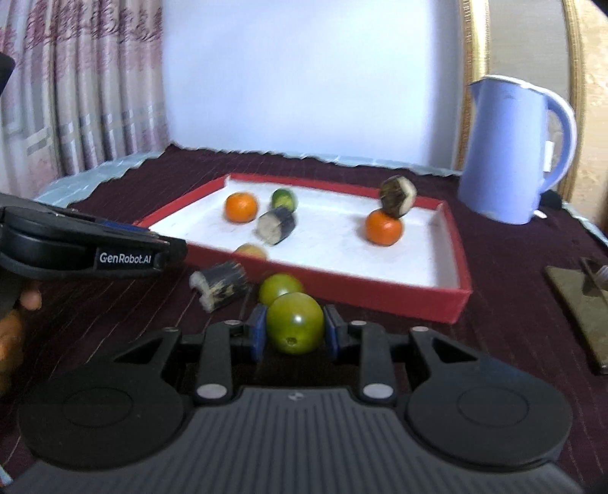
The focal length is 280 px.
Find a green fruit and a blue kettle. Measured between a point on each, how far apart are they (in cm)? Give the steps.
Green fruit: at (294, 318), depth ≈ 12.1 cm
Blue kettle: at (503, 182), depth ≈ 34.0 cm
Difference across the image ≈ 34.3 cm
Depth difference = 34.0 − 12.1 = 21.9 cm
Distance = √(difference across the image² + depth difference²) = √(34.3² + 21.9²) = 40.7 cm
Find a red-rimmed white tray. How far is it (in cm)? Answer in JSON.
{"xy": [418, 276], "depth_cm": 24.2}
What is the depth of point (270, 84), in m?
0.883
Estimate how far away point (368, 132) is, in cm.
83.6
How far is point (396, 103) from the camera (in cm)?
75.7
